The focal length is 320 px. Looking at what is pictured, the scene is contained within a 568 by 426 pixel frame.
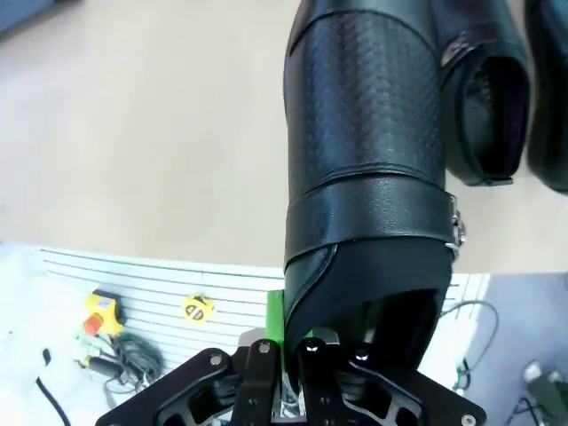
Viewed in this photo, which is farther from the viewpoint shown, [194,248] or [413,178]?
[194,248]

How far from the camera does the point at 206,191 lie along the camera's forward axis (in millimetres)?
367

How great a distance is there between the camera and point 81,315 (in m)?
0.64

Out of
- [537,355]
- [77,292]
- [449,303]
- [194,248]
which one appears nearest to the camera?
[194,248]

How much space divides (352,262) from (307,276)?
0.055 feet

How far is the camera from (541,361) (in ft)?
4.79

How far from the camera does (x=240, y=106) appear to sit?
323 millimetres

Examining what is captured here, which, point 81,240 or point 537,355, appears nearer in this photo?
point 81,240

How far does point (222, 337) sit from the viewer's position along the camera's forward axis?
0.65 m

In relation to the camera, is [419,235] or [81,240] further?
[81,240]

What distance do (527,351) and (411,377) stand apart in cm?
212.3

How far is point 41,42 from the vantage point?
311 mm

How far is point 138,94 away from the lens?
330 millimetres

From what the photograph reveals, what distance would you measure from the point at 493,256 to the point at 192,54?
42.7 centimetres

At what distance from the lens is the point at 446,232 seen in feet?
0.33

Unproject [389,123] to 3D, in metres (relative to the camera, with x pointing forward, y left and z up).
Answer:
(0.101, -0.036, 0.033)

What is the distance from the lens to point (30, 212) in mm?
427

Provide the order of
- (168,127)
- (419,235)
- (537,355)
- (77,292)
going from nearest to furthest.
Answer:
(419,235) → (168,127) → (77,292) → (537,355)

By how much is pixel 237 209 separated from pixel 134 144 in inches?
5.93

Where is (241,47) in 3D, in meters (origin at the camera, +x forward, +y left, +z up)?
(0.297, 0.043, 0.178)

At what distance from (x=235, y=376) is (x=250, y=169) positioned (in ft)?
0.91

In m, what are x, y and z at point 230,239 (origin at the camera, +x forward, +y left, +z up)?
(0.387, 0.065, -0.023)

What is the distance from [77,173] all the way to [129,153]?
0.10 meters
